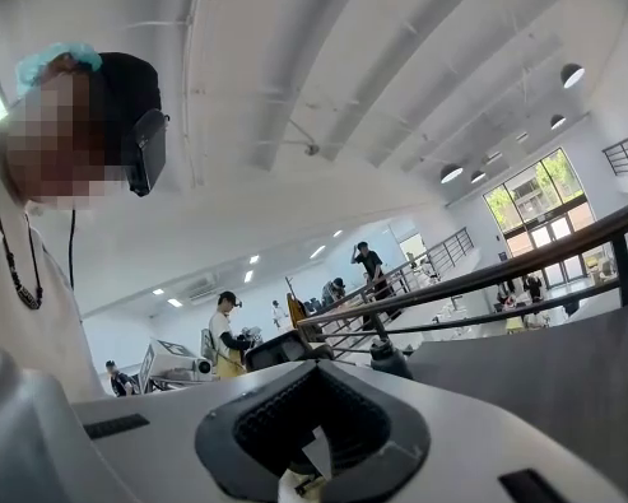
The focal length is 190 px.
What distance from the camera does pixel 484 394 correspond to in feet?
0.956

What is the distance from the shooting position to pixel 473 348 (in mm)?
453

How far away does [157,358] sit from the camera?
0.179 metres

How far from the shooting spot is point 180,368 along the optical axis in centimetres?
19.6
